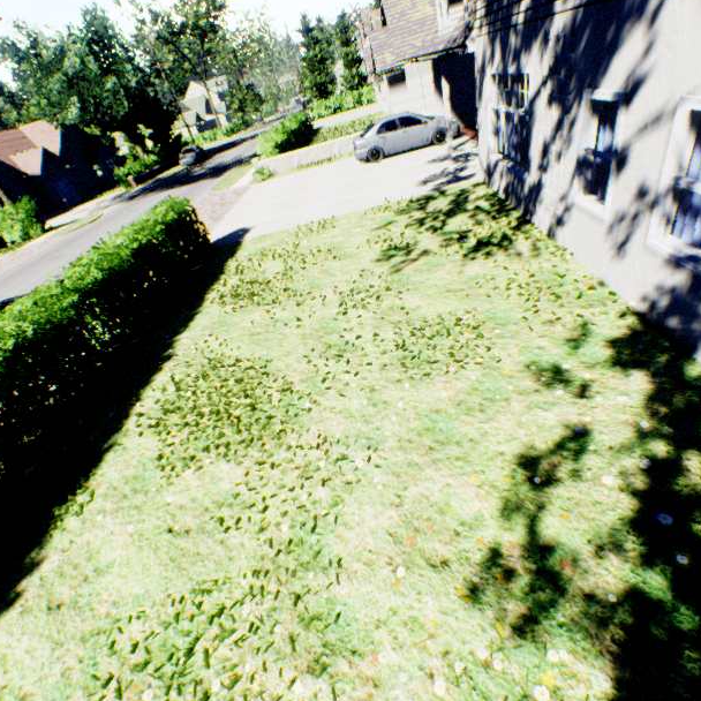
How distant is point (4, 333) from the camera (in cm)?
563

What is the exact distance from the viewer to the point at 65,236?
23.2 m

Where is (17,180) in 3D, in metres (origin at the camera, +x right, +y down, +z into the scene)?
(-31.35, -16.01, 35.19)

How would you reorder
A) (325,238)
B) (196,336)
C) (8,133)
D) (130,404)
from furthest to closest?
(8,133) → (325,238) → (196,336) → (130,404)

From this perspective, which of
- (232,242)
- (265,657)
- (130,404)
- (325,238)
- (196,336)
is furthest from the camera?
(232,242)

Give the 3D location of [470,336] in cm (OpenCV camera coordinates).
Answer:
(186, -22, 568)

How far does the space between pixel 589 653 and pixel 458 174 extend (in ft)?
43.1

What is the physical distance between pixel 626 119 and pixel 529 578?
18.0 feet

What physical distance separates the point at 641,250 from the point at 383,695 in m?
5.73

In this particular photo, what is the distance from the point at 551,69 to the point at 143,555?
9.27 metres

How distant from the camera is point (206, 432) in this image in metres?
5.43

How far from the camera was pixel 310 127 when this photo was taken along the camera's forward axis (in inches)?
1446

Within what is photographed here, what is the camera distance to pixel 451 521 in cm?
353

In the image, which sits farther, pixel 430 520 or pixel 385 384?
pixel 385 384

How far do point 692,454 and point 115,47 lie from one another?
5444 cm

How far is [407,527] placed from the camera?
3598 mm

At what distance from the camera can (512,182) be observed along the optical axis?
29.5 ft

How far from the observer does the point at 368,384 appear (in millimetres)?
5385

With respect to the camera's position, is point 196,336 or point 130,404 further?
point 196,336

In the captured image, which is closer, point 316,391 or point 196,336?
point 316,391

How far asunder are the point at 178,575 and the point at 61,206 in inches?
1854

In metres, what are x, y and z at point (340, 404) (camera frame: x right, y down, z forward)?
(-0.14, 0.76, 5.21)

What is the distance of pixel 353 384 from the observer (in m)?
5.42
